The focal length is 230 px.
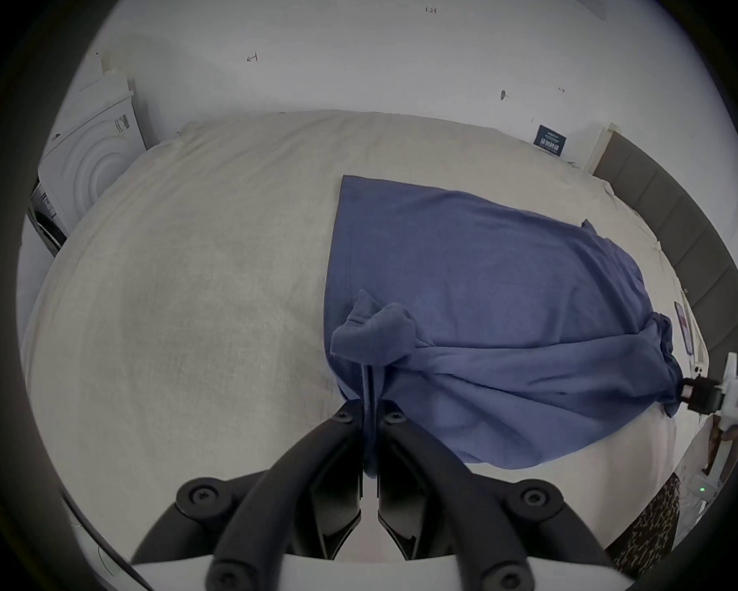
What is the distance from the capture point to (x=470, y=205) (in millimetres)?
287

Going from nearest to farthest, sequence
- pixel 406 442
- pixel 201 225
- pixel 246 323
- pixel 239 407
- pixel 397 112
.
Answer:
pixel 406 442 < pixel 239 407 < pixel 246 323 < pixel 201 225 < pixel 397 112

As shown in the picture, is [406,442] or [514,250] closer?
[406,442]

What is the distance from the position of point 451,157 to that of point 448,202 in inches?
8.03

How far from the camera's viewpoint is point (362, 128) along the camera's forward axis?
477 millimetres

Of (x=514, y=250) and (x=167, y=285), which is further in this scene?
(x=514, y=250)

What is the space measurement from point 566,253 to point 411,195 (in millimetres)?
242

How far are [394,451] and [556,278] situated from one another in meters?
0.277

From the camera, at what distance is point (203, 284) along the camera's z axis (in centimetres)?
19.6

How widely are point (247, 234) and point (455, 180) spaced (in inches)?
12.64

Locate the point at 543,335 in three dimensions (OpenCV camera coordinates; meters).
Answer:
(0.166, 0.037, 0.179)

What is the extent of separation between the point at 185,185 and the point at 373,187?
352 mm

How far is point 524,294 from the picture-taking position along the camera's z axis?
0.208m

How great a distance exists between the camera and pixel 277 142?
0.408m

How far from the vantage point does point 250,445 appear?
0.127 m

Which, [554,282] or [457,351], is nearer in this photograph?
[457,351]

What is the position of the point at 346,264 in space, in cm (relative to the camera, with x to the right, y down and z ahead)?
(-2.1, -2.9, 21.5)

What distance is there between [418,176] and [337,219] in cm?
17.1

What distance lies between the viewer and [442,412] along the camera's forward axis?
0.462 ft

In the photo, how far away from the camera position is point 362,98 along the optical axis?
67.3cm

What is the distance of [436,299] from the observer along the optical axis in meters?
0.196

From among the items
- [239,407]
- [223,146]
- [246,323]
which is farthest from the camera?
[223,146]

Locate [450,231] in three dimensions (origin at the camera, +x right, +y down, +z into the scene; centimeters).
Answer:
(9.3, -7.4, 25.1)
